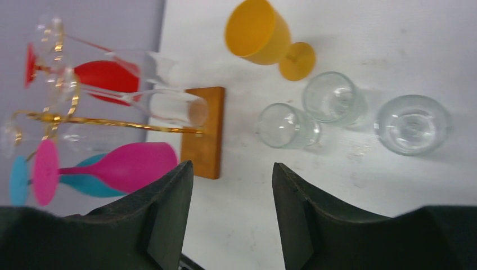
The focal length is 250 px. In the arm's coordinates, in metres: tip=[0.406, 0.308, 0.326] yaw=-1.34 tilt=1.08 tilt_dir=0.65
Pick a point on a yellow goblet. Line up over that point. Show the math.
Yellow goblet: at (257, 32)
Going straight down, the gripper lands at: (351, 156)
Gap right in the image ≈ -0.086 m
Gap up in the image ≈ 0.176 m
Image right, in the arm's axes = (cos(yaw), sin(yaw)) = (cos(-1.34), sin(-1.34)) = (0.229, -0.973)
Image up, in the arm's axes = (-sin(yaw), cos(yaw)) = (0.973, 0.229)
Move = gap right * image right + gap up * image up = -0.086 * (0.229, -0.973) + 0.176 * (0.973, 0.229) = (0.152, 0.124) m
Target = tip + move = (0.406, 0.308) + (0.152, 0.124) = (0.558, 0.432) m
Distance to move = sqrt(0.152^2 + 0.124^2) = 0.196 m
Lined up before moving (within 0.02 m)? 0.196 >= 0.02, so no
